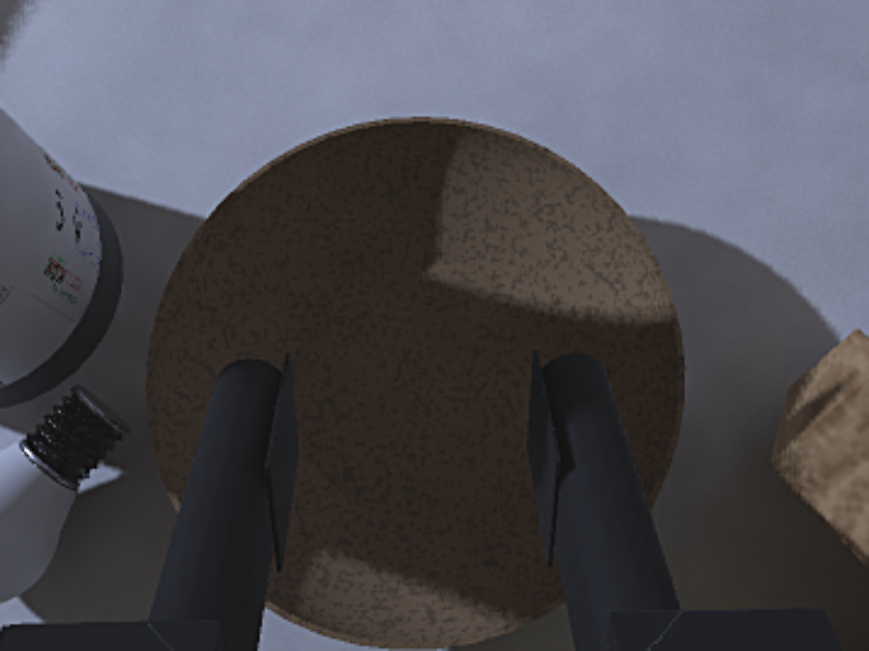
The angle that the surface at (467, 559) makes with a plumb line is 54 degrees.
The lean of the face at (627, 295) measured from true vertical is 41 degrees.
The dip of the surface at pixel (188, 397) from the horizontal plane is 50 degrees.
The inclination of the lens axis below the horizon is 75 degrees.
